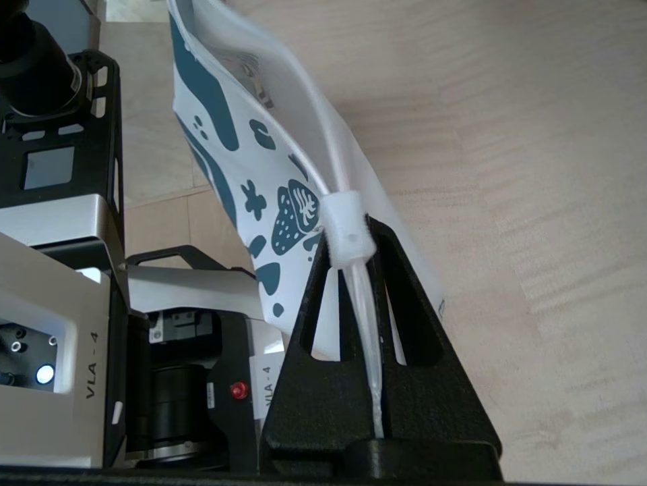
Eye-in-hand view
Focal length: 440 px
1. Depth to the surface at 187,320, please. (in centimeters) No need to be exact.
Looks like 83 cm.
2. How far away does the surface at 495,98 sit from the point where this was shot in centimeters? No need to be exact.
It's roughly 28 cm from the lens.
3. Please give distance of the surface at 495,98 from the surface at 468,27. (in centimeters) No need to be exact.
~7 cm
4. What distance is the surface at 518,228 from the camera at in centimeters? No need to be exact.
The camera is 24 cm from the surface at 518,228.
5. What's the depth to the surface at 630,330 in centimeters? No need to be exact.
Depth: 21 cm.
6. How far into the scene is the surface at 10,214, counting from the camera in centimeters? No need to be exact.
Around 47 cm.
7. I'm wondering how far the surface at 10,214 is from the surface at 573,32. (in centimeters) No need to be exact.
Best guess: 55 cm.
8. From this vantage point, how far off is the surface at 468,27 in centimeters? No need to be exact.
Roughly 31 cm.
